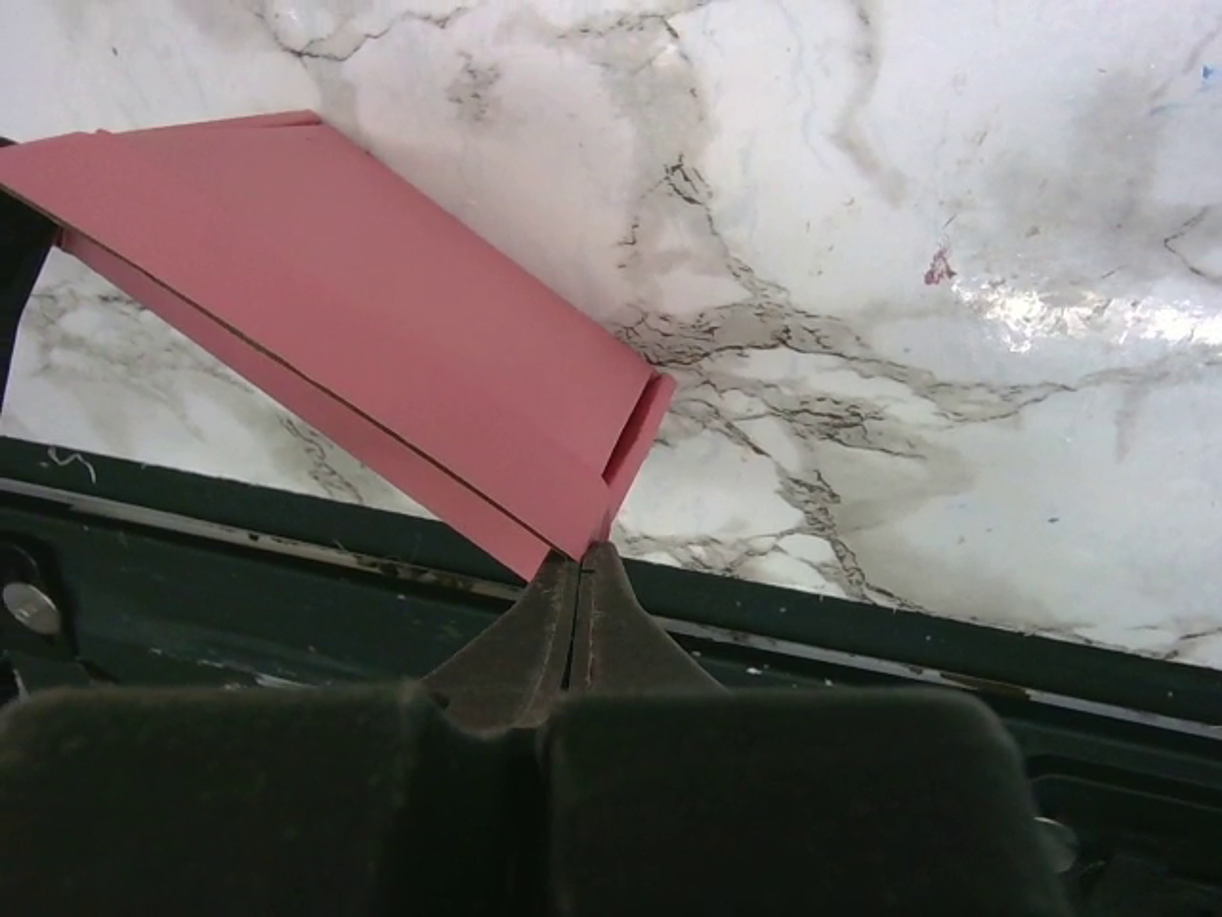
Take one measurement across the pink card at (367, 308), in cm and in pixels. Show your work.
True span ≈ 12.2 cm
Edges: (122, 134), (626, 493)
Span in the image = √((626 − 122)² + (493 − 134)²) = 619 px
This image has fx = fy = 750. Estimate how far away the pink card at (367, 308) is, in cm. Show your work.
Depth = focal length × true span / span in the image = 750 × 12.2 / 619 = 14.8 cm
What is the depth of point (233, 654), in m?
0.333
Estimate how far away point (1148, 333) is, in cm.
18.5
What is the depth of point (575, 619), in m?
0.103
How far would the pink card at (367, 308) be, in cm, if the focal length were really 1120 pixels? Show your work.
Depth = focal length × true span / span in the image = 1120 × 12.2 / 619 = 22.1 cm
